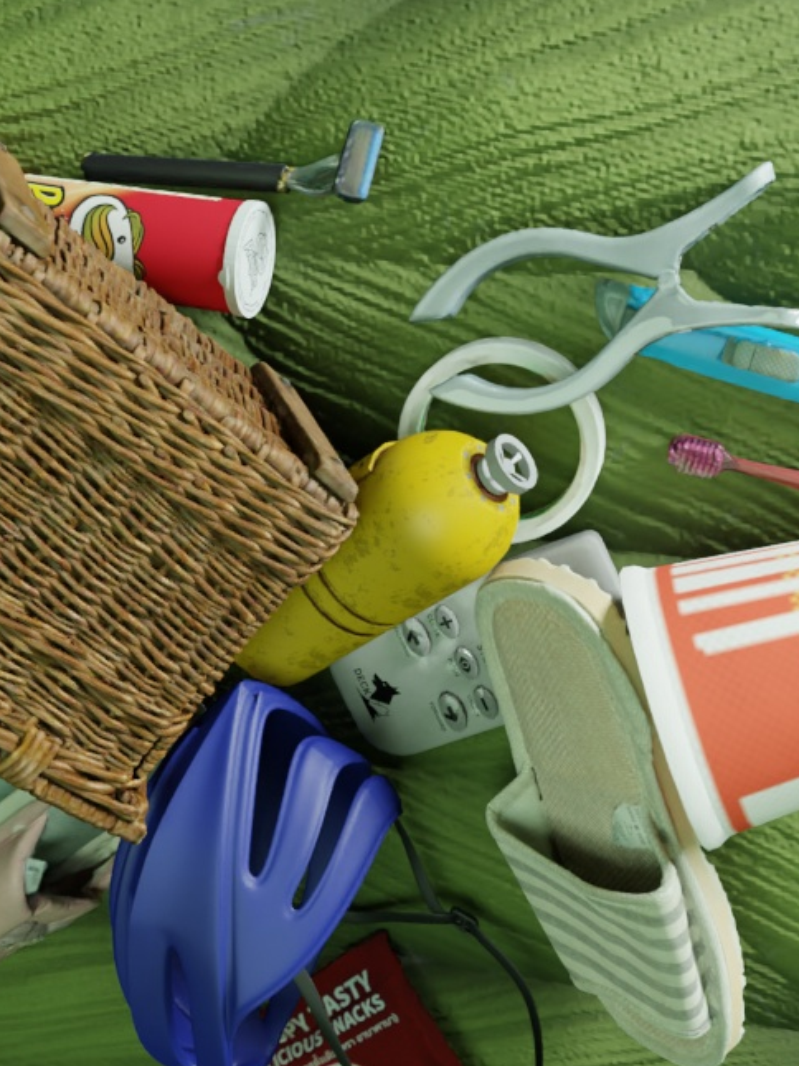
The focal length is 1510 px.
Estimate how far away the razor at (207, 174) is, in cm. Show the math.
Edge pixels: (80, 163), (376, 161)
True size parallel to the image plane ~ 13.3 cm
Apparent size = sqrt((376 - 80)**2 + (163 - 161)**2) = 296 px
Depth = focal length * true size / apparent size = 1510 * 13.3 / 296 = 67.8 cm
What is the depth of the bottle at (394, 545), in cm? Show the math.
Edge pixels: (236, 657), (536, 476)
True size parallel to the image plane ~ 15.6 cm
Apparent size = sqrt((536 - 236)**2 + (657 - 476)**2) = 350 px
Depth = focal length * true size / apparent size = 1510 * 15.6 / 350 = 67.3 cm
